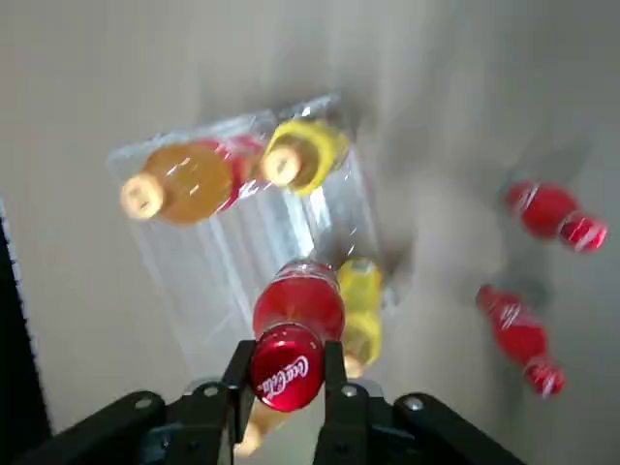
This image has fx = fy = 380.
Query: How far apart are point (330,258) and point (542,284) in real space, point to point?
Result: Approximately 11.1 inches
Query: What is the distance between the camera and point (96,265)?
Result: Approximately 24.6 inches
Query: Figure out whether point (414,52) or point (330,258) is nearer the camera.
Result: Point (414,52)
Query: What's the straight distance from point (350,312) over to point (414,52)?
Result: Approximately 12.5 inches
Query: how far point (281,340) from point (422,266)
Result: Approximately 16.3 inches
Query: what depth is point (281,340) at
Result: Approximately 5.2 inches
Query: Is the separation between point (422,266) and the camera under 39 inches?
Result: Yes
Query: Estimate the camera's range to point (350,312).
Result: Approximately 17.5 inches
